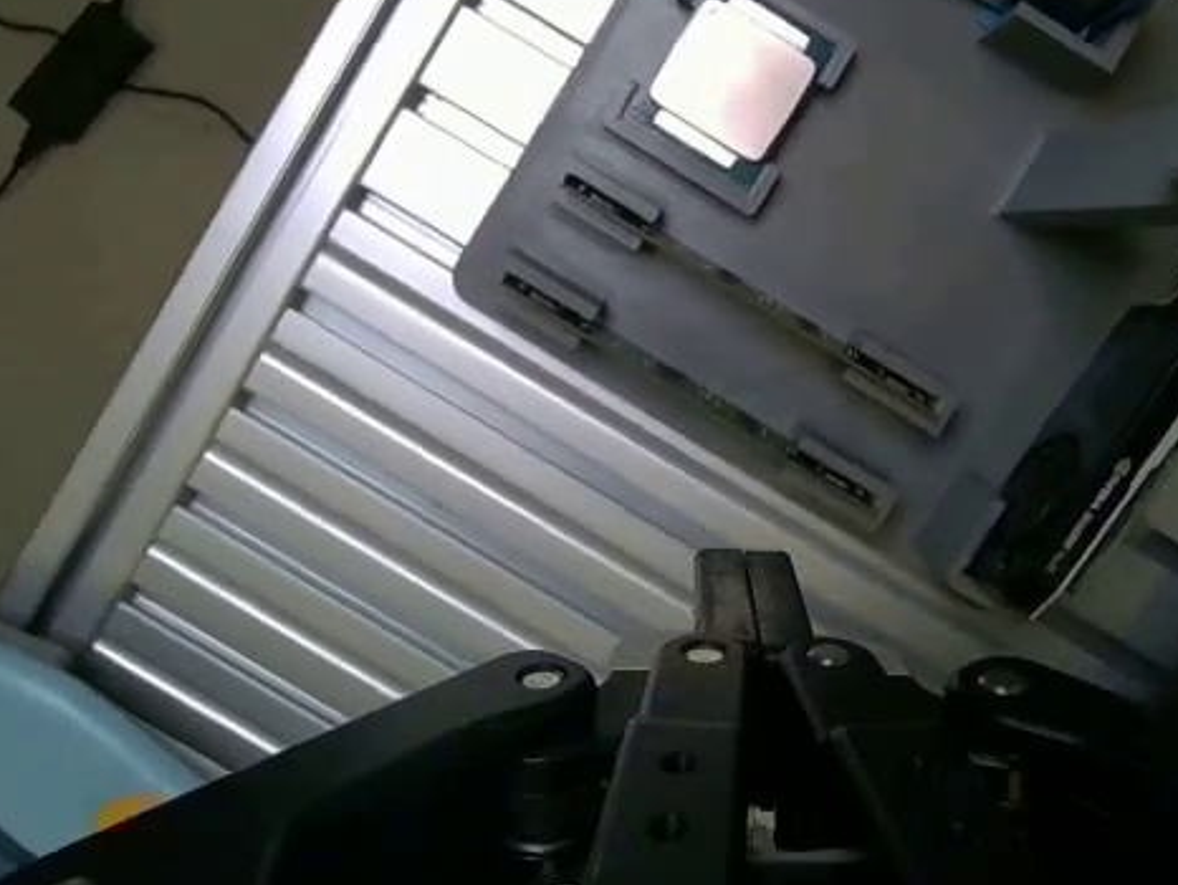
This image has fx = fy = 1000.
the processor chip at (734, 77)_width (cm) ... 4
